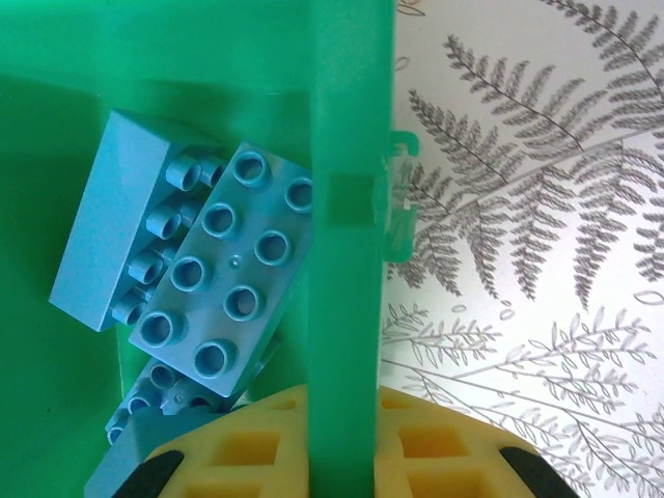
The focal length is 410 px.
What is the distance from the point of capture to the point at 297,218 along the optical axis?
11.5cm

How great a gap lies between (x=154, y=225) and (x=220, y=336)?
0.04 metres

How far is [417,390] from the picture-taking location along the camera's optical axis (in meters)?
0.16

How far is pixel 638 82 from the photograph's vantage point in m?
0.12

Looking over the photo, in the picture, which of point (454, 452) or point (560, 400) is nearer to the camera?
point (454, 452)

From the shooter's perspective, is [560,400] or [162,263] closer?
[162,263]

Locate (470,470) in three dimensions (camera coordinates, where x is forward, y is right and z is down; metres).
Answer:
(0.057, 0.019, 0.032)

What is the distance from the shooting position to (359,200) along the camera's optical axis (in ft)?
0.18

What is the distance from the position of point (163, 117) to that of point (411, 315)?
0.11 metres

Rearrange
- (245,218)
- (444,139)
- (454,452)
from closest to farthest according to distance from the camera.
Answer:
(454,452)
(245,218)
(444,139)

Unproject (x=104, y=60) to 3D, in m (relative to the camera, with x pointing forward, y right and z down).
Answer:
(0.115, -0.066, -0.054)

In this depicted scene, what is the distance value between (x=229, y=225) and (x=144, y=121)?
0.04 m

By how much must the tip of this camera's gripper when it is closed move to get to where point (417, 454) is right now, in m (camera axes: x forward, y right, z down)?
(-0.022, 0.013, 0.001)

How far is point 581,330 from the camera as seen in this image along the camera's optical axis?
5.63 inches

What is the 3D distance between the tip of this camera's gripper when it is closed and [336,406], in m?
0.04

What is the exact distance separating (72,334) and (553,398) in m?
0.18

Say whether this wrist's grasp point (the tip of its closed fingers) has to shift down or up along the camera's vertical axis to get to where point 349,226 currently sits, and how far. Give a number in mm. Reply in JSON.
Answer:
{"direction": "up", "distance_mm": 39}

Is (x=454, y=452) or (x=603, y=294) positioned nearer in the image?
(x=454, y=452)

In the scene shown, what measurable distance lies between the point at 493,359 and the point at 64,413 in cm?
15.6

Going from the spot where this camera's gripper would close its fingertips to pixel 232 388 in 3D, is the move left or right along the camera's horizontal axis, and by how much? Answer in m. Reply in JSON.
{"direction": "left", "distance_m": 0.030}

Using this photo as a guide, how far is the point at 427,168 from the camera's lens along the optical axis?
0.459 feet

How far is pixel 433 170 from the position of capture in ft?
0.46

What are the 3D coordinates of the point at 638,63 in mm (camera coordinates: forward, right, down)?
(123, 93, -57)

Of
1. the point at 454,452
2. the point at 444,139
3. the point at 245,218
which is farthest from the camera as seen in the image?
the point at 444,139

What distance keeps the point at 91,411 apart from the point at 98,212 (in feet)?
0.27

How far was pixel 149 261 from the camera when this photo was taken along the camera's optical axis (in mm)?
120

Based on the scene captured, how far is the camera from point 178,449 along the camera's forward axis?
63mm
